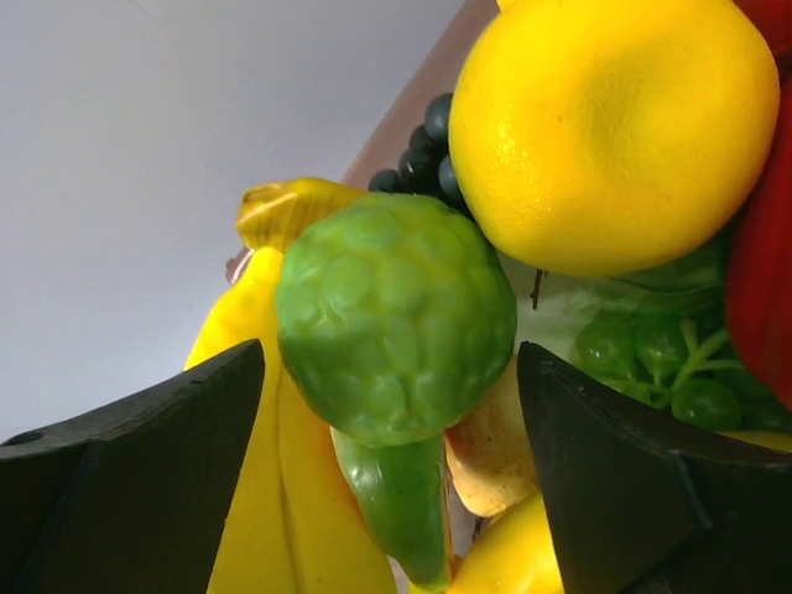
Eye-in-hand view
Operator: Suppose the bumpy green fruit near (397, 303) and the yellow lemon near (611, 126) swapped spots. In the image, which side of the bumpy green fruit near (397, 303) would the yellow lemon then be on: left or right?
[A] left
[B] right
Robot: [A] left
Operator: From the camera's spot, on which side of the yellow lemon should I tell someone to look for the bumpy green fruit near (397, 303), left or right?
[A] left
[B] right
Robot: [A] left
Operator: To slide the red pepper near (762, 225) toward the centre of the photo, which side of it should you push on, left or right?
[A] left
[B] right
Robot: [B] right
